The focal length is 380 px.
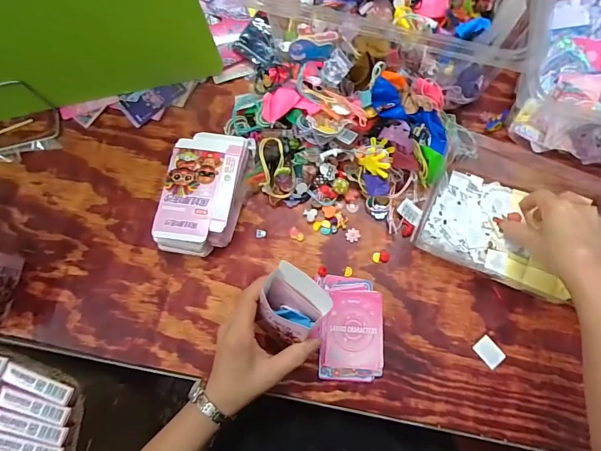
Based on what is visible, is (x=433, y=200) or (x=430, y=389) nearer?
(x=430, y=389)

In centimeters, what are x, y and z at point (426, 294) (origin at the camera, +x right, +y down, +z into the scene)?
(15.8, 8.6, 46.8)

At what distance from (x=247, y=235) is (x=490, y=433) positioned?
0.37 meters

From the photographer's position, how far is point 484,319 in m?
0.46

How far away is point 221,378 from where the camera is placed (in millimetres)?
373

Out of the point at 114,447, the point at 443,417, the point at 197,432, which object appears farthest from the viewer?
the point at 114,447

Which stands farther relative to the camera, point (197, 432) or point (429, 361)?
point (429, 361)

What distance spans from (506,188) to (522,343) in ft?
0.64

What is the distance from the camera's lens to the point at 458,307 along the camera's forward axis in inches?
18.17

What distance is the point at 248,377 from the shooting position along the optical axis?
0.37 meters

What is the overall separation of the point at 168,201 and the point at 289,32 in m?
0.30

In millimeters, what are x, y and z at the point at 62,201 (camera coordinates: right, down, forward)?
(-334, -34, 546)

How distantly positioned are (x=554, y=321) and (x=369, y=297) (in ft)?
0.73

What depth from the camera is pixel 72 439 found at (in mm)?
458

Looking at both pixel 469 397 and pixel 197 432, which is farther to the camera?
pixel 469 397

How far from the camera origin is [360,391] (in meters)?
0.45

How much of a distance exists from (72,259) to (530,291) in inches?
23.12

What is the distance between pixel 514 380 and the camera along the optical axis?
43.6 cm

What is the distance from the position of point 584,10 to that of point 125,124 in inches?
25.41

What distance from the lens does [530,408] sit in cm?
42.8

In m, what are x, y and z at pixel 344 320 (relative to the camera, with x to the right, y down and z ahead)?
(0.054, 0.114, 0.453)

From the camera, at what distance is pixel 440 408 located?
1.431 ft

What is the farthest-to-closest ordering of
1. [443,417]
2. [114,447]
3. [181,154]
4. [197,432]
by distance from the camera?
[114,447], [181,154], [443,417], [197,432]
